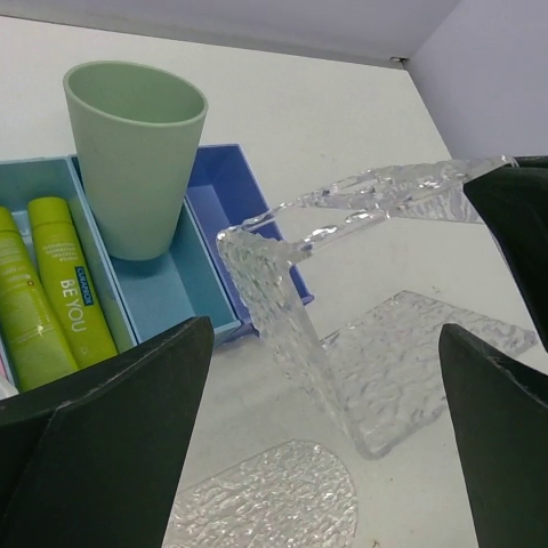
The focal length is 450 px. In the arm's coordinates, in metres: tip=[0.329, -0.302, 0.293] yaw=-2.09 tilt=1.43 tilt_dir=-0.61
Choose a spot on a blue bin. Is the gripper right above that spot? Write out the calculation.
Blue bin: at (223, 193)
Where the gripper would land: (144, 444)
Offset right in the image: about 0.020 m
Offset up in the image: about 0.243 m
Image right, in the arm's axes = (cos(yaw), sin(yaw)) = (cos(-2.09), sin(-2.09)) = (-0.496, -0.868)
Image up, in the arm's axes = (-sin(yaw), cos(yaw)) = (0.868, -0.496)
Move = offset right * image right + offset up * image up = 0.020 * (-0.496, -0.868) + 0.243 * (0.868, -0.496) = (0.201, -0.138) m
Target = tip + move = (0.329, -0.302) + (0.201, -0.138) = (0.530, -0.440) m
Length of the move = sqrt(0.201^2 + (-0.138)^2) = 0.244 m
Lined up (within 0.02 m)? 0.244 >= 0.02, so no
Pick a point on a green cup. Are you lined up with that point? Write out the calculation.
Green cup: at (144, 183)
Where the gripper would land: (144, 444)
Offset right in the image: about -0.058 m
Offset up in the image: about 0.144 m
Image right, in the arm's axes = (cos(yaw), sin(yaw)) = (cos(-2.09), sin(-2.09)) = (-0.496, -0.868)
Image up, in the arm's axes = (-sin(yaw), cos(yaw)) = (0.868, -0.496)
Move = offset right * image right + offset up * image up = -0.058 * (-0.496, -0.868) + 0.144 * (0.868, -0.496) = (0.154, -0.021) m
Target = tip + move = (0.329, -0.302) + (0.154, -0.021) = (0.483, -0.323) m
Length of the move = sqrt(0.154^2 + (-0.021)^2) = 0.155 m
Lined up (within 0.02 m)? 0.155 >= 0.02, so no
